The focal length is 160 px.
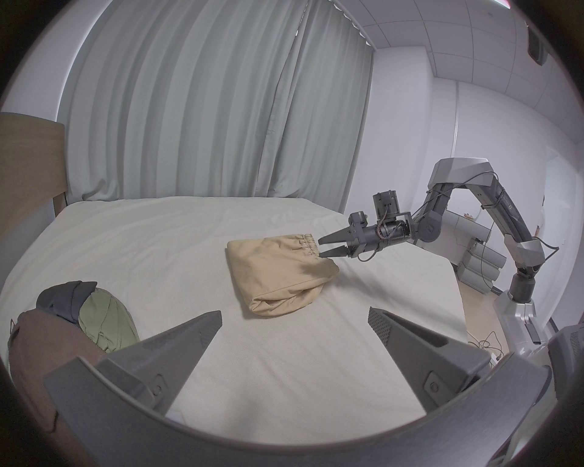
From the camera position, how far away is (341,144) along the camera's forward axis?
1665 mm

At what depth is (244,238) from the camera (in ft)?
1.775

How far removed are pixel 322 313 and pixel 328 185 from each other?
173.3cm

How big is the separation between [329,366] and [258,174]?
1297 millimetres

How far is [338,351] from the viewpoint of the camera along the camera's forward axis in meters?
0.227

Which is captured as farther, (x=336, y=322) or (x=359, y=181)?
(x=359, y=181)

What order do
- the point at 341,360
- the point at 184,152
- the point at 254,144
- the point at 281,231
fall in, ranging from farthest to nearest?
the point at 254,144 > the point at 184,152 > the point at 281,231 > the point at 341,360

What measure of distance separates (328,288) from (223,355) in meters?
0.277

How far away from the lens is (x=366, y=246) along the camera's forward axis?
313 mm

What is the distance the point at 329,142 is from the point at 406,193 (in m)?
1.153

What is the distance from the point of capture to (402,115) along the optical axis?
54.77 inches

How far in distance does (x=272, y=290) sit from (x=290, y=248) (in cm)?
17.7

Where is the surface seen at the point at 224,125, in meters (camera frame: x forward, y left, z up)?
(0.895, 0.461, 0.744)

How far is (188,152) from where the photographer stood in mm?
841

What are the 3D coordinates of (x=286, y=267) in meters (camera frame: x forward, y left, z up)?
(0.344, 0.012, -0.072)

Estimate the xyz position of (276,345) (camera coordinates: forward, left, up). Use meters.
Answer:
(0.222, 0.025, -0.179)

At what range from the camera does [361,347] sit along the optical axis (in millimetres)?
235

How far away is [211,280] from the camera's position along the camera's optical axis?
320 millimetres

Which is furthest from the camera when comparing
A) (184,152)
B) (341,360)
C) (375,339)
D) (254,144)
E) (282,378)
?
(254,144)

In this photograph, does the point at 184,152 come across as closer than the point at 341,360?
No

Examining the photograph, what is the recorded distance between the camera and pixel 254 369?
178mm

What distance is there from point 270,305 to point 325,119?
69.15 inches

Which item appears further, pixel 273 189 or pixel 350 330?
pixel 273 189
